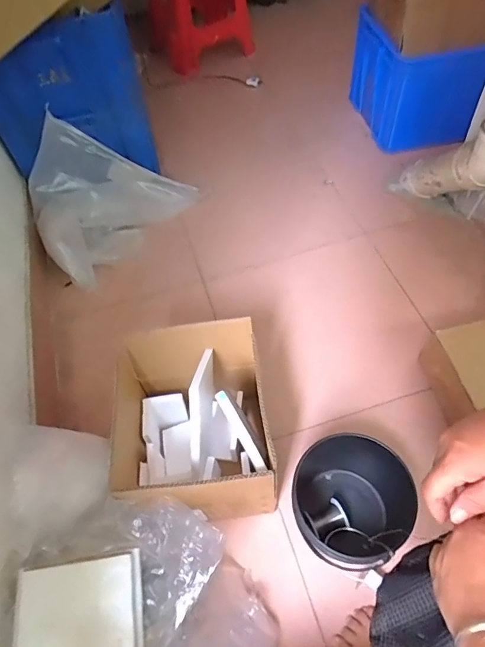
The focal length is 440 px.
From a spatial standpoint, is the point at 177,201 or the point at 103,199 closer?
the point at 103,199

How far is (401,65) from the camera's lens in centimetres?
110.9

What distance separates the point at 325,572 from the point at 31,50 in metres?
1.27

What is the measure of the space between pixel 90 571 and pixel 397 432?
0.66 metres

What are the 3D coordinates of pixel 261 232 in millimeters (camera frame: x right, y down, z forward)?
(59, -279, 1336)

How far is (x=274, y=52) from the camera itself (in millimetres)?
1557

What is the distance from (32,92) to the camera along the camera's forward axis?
1070mm

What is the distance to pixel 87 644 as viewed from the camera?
0.58 meters

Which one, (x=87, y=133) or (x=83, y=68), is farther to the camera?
(x=87, y=133)

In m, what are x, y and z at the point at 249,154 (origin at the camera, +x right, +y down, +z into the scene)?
(0.022, -0.553, 1.428)

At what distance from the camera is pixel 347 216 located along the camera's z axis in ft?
4.22

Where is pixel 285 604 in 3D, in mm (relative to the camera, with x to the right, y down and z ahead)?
(81, 521, 811)

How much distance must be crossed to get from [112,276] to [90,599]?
0.81m

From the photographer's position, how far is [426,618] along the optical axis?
37.8cm

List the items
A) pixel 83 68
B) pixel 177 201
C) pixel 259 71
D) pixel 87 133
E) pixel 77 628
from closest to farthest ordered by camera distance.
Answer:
1. pixel 77 628
2. pixel 83 68
3. pixel 87 133
4. pixel 177 201
5. pixel 259 71

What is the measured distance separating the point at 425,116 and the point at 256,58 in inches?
27.99

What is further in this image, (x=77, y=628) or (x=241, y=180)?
(x=241, y=180)

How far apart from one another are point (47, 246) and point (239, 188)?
59.9cm

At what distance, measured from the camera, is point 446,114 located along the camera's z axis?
3.922 feet

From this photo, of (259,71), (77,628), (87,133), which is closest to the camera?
(77,628)

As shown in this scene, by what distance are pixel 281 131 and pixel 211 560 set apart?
4.116ft

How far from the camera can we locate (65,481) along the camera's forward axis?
2.272ft

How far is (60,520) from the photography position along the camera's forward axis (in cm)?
67.3
